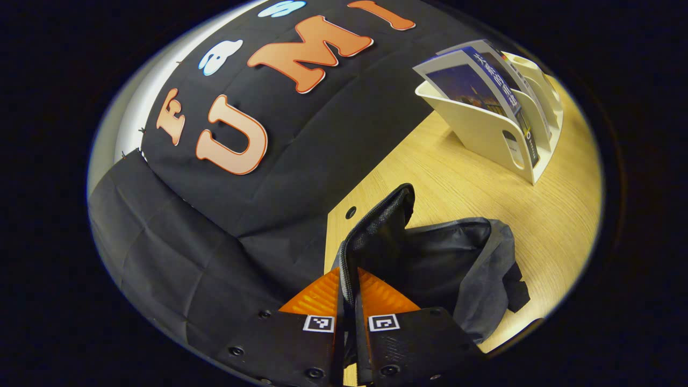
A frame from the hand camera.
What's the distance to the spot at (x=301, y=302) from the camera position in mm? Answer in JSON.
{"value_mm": 81}
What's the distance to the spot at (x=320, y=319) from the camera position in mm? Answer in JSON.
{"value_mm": 62}
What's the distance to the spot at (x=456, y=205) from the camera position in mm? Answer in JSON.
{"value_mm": 282}
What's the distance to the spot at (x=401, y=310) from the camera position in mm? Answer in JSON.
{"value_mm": 71}
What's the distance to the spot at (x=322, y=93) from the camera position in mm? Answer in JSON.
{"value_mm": 487}
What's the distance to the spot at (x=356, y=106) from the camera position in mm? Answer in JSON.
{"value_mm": 526}
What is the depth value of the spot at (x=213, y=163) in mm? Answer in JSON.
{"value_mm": 632}
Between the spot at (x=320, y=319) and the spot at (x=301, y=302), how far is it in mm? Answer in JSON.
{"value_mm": 24}
